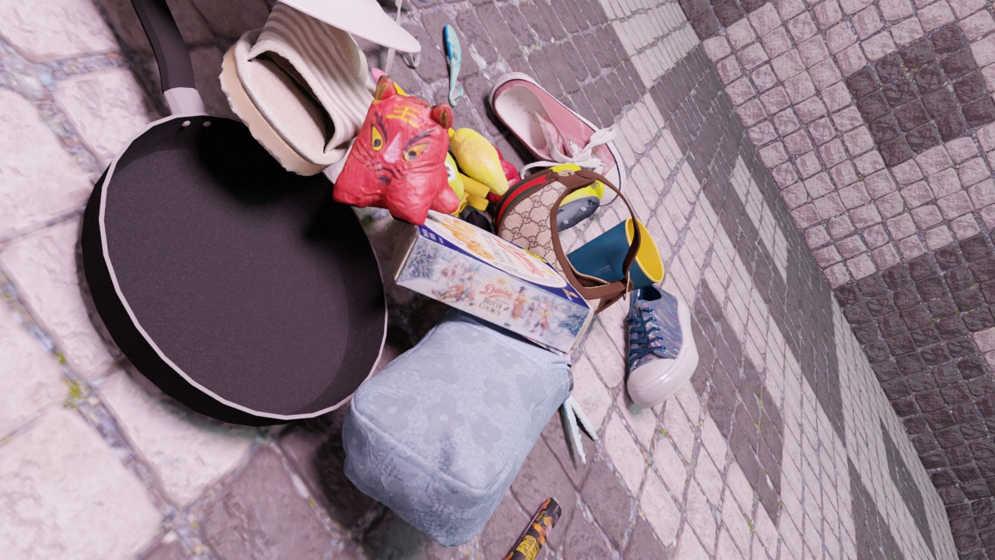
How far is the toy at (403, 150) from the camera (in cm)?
53.0
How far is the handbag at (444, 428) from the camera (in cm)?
50.0
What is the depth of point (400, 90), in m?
0.70
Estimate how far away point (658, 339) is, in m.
0.88
